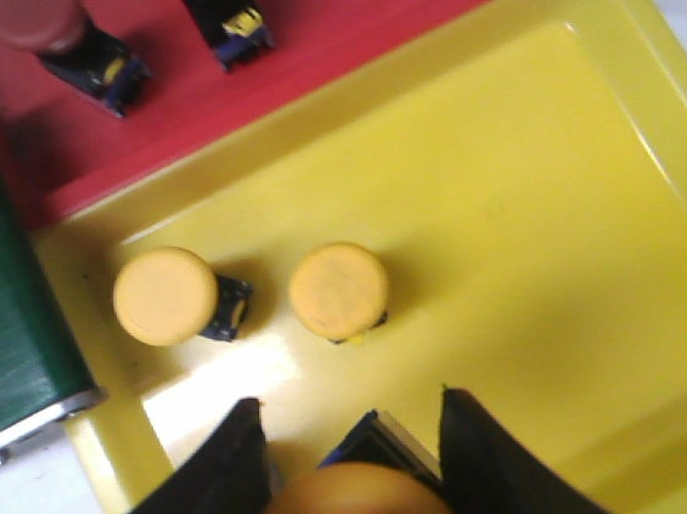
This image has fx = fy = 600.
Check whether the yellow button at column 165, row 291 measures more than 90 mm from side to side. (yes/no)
No.
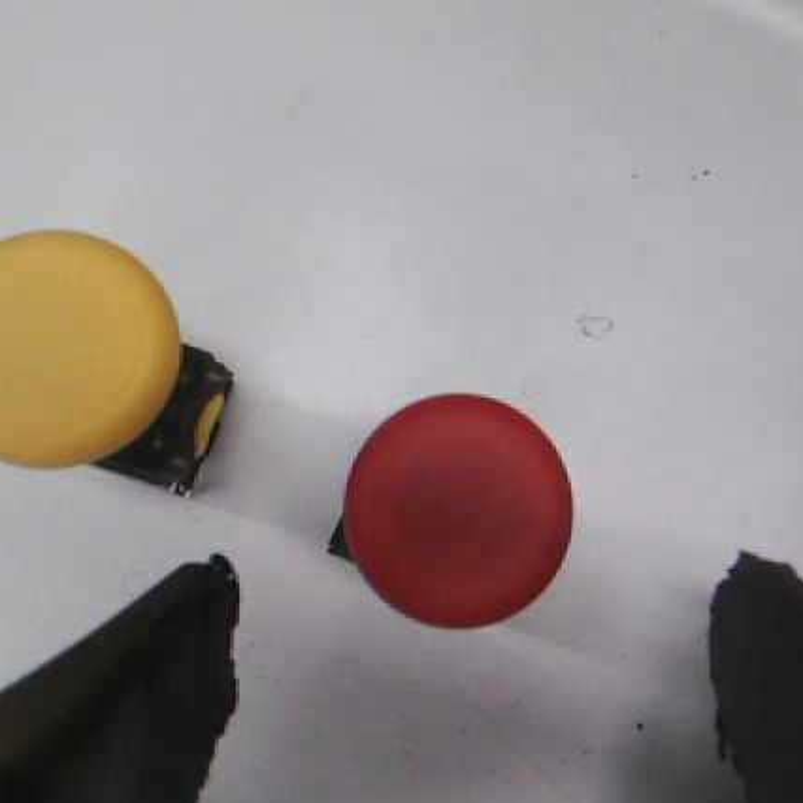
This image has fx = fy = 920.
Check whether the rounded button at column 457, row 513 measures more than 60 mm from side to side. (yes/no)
No.
